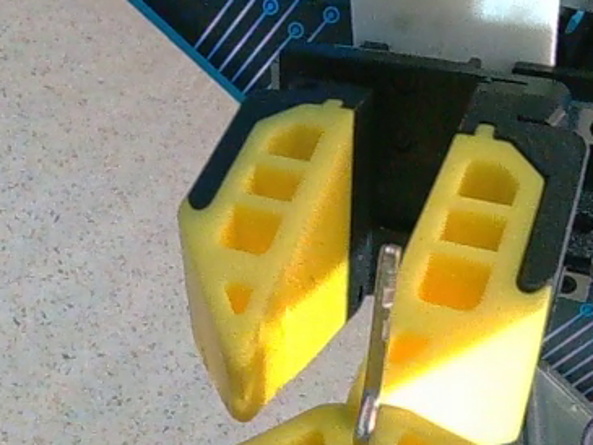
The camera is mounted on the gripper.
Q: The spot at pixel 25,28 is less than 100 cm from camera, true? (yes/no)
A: yes
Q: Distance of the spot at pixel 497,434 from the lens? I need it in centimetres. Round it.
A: 11 cm
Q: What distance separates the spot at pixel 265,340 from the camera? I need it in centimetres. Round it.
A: 11 cm
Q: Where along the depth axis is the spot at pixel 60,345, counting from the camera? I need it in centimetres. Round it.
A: 36 cm
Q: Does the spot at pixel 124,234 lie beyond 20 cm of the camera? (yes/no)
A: yes
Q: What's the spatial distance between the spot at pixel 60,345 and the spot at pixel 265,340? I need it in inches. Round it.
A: 11 in
